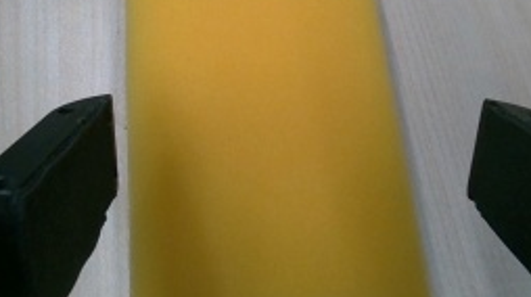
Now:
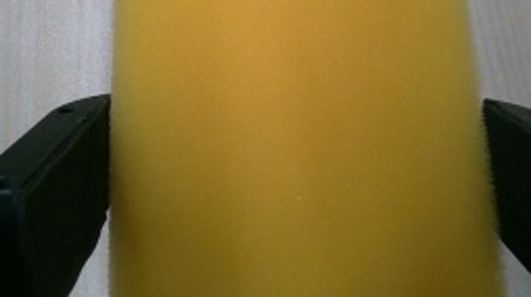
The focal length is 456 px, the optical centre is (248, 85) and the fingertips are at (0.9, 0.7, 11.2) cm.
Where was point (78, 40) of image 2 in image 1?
[92, 52]
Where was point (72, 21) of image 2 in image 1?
[87, 34]
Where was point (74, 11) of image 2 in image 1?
[88, 25]
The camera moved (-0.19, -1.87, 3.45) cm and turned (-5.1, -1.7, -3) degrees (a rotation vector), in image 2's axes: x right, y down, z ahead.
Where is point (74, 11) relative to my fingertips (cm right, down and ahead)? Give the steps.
Match in image 1: (88, 25)
Lens distortion: small
Without the rotation = (88, 25) rotated by (5.1, 1.7, 3) degrees = (105, -24)
Disparity in y = -24 - 11 = -35 px
Pixels from centre = -24 - 85 = -109 px
Depth = (focal length × move down - pixels from centre × move ahead) / disparity = (456 × (-1.87) - (-109) × 3.45) / (-35) = (-852.72 - (-376.05)) / (-35) = -476.67 / (-35) = 13.6 cm
Right of the camera = (x - centre x) × depth / focal length = (74 - 248) × 13.6 / 456 = -5.2 cm
Down from the camera = (y - centre y) × depth / focal length = (11 - 85) × 13.6 / 456 = -2.2 cm
From the fingertips = (right, down, depth) - fingertips = (-5.2, -2.2, 13.6) - (0.9, 0.7, 11.2) = (-6.1, -2.9, 2.4) cm
Is that point where the fingertips would close? no
